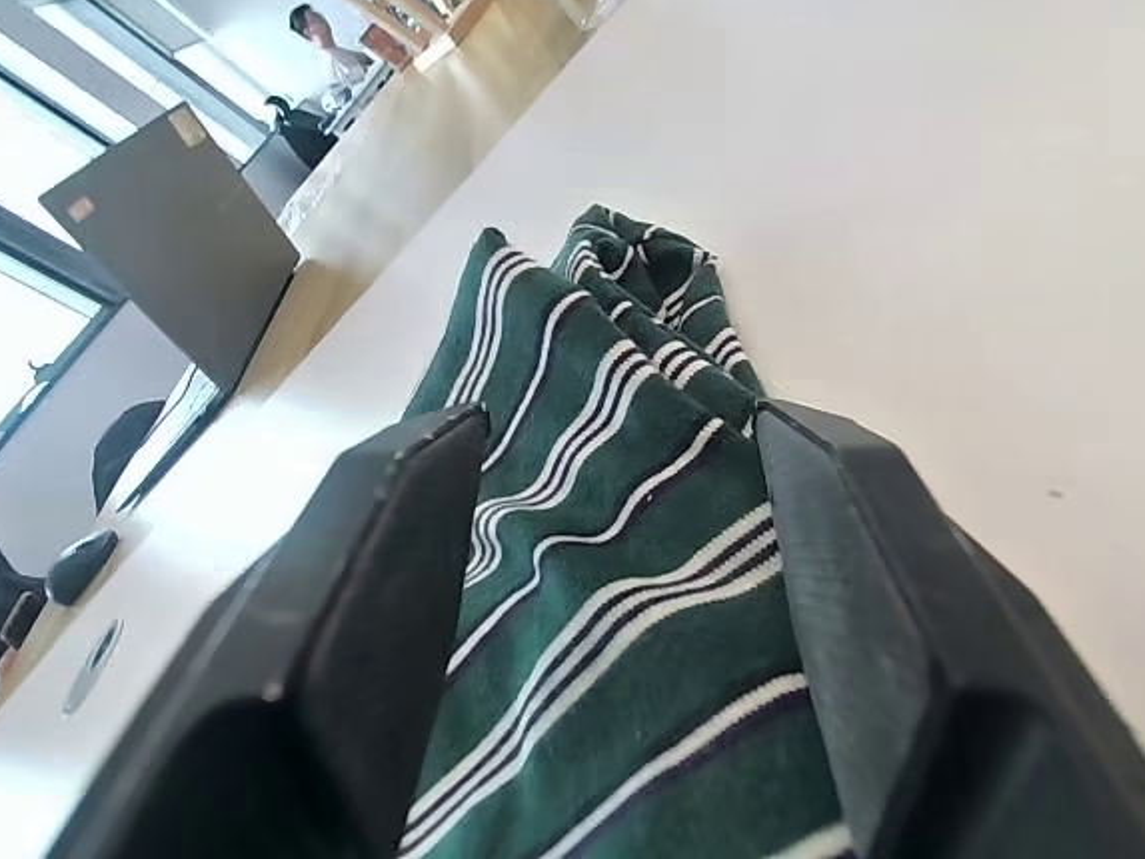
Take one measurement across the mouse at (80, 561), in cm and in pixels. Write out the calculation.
Physical span ≈ 9.4 cm
Endpoints: (52, 599), (105, 529)
Span in the image = sqrt((105 - 52)^2 + (599 - 529)^2) = 88 px
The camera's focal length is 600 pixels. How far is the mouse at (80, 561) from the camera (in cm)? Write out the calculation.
Distance = focal length * physical span / span in the image = 600 * 9.4 / 88 = 64.1 cm
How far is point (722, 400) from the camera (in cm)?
13.1
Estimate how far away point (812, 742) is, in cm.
7.7
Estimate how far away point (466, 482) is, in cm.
9.0
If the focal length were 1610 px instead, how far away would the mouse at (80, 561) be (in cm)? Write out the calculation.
Distance = focal length * physical span / span in the image = 1610 * 9.4 / 88 = 172.0 cm
